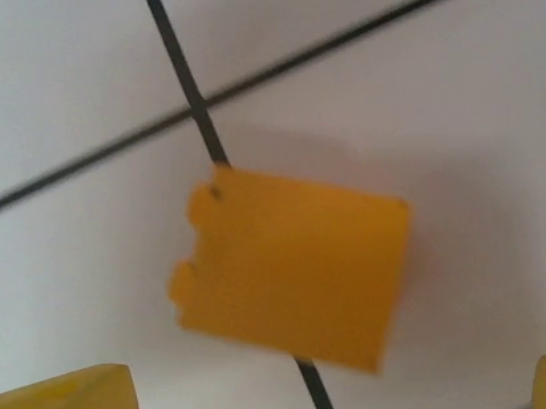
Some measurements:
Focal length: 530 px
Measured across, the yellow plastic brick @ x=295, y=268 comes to 3.8 cm.
